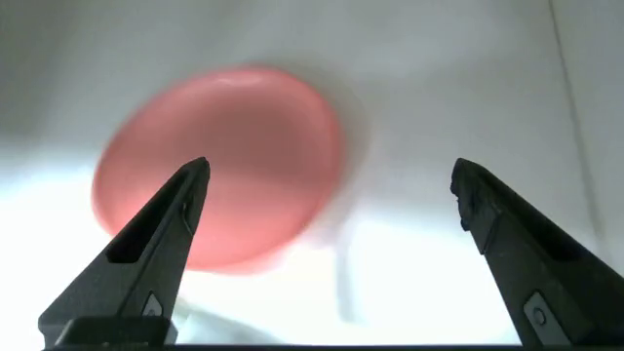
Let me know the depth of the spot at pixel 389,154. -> Approximately 0.185 m
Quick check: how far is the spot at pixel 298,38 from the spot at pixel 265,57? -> Approximately 0.030 m
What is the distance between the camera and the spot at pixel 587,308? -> Approximately 0.065 m
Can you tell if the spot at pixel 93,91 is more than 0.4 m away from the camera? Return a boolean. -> False
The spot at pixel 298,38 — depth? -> Approximately 0.242 m
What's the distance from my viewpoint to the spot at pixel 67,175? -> Approximately 0.214 m
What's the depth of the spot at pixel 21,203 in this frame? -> Approximately 0.209 m
